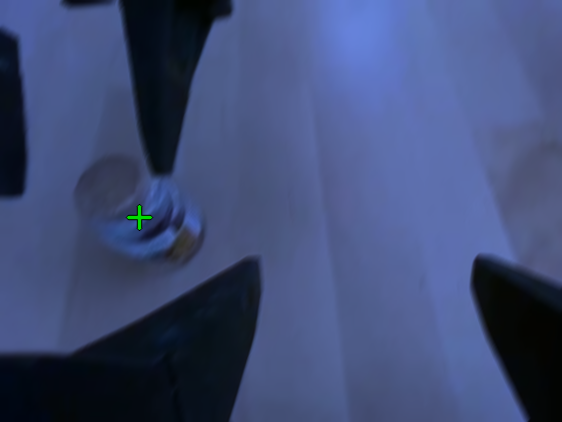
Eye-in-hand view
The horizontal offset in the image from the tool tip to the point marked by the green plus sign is 92 millimeters left.
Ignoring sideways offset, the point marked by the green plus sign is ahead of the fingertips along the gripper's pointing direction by 53 millimeters.
